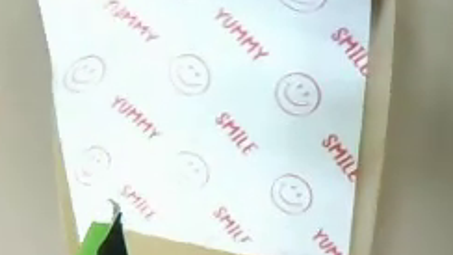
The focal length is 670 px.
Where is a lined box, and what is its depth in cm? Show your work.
Position in the image: (377, 127)
Edges: (54, 120), (383, 152)
Size in the image = √((383 − 54)² + (152 − 120)²) = 331 px
Physical size ≈ 13.4 cm
Depth = focal length × physical size ÷ size in the image = 670 × 13.4 ÷ 331 = 27.1 cm
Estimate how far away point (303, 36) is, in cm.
25.5
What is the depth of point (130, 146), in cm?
28.2
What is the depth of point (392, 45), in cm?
25.2
